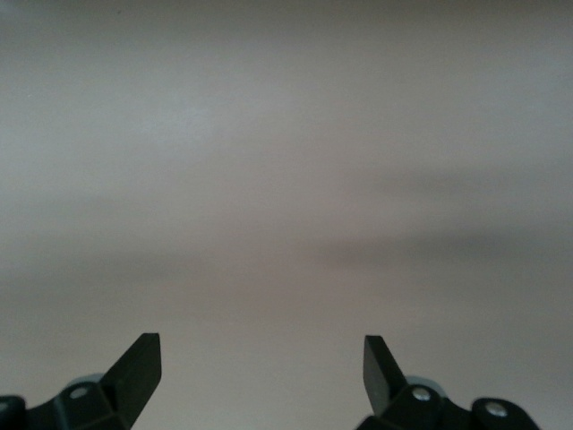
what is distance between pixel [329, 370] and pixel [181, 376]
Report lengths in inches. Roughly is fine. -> Around 9 in.
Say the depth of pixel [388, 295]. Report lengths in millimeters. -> I'd estimate 474 mm.
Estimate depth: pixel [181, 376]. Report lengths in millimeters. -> Depth: 540 mm.
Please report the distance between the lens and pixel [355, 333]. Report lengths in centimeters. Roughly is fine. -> It's roughly 49 cm from the lens.
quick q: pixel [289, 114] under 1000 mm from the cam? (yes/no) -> Yes
